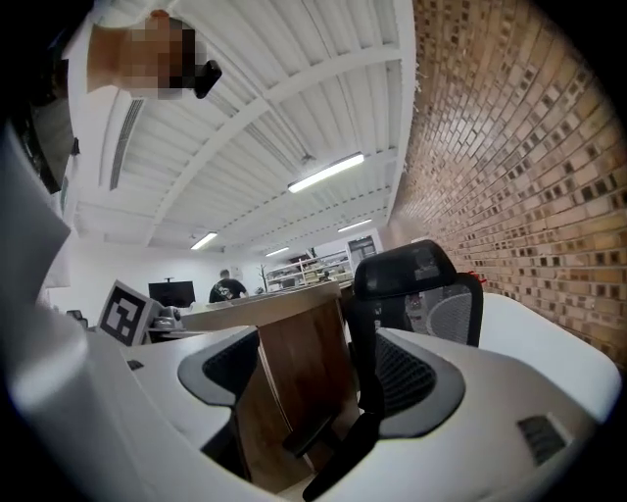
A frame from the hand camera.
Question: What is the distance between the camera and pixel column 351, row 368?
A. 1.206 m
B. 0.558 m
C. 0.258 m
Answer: B.

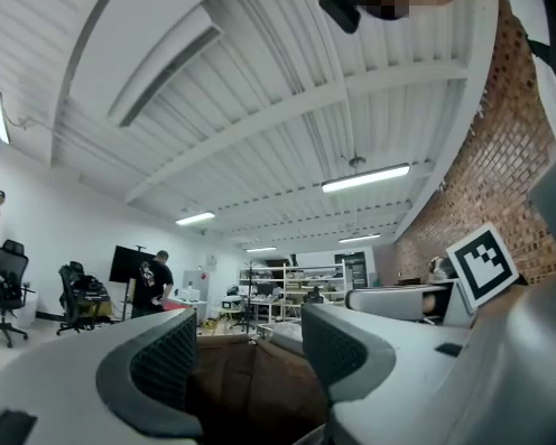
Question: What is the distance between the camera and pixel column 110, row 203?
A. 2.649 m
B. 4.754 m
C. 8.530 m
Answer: A.

